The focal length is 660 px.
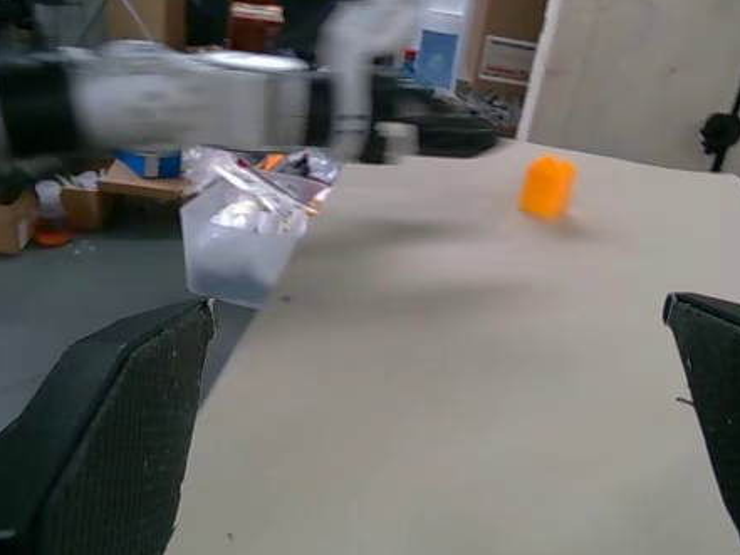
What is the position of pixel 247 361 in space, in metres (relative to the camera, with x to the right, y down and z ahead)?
(-0.059, 0.040, 0.326)

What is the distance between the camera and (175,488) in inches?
3.44

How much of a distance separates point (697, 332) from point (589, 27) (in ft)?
3.61

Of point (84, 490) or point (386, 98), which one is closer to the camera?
point (84, 490)

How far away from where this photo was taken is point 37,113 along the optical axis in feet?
1.14

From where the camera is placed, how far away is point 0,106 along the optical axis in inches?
13.41

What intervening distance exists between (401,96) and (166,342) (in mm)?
343

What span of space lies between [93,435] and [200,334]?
1.29 inches

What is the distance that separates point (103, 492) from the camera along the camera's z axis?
0.07m

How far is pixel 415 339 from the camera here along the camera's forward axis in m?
0.36

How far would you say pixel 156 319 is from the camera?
0.294 feet

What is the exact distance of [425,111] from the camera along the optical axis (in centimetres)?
41.1

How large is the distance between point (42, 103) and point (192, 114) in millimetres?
73

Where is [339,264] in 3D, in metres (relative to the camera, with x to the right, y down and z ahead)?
(-0.019, -0.009, 0.422)

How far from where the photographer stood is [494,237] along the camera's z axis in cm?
48.5

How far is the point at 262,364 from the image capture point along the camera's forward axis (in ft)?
1.07

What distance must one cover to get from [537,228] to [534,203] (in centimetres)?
2.6

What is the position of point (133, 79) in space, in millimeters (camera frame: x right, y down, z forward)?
(-126, -106, 357)

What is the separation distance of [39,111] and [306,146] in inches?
5.57

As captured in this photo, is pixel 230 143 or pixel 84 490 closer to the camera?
pixel 84 490
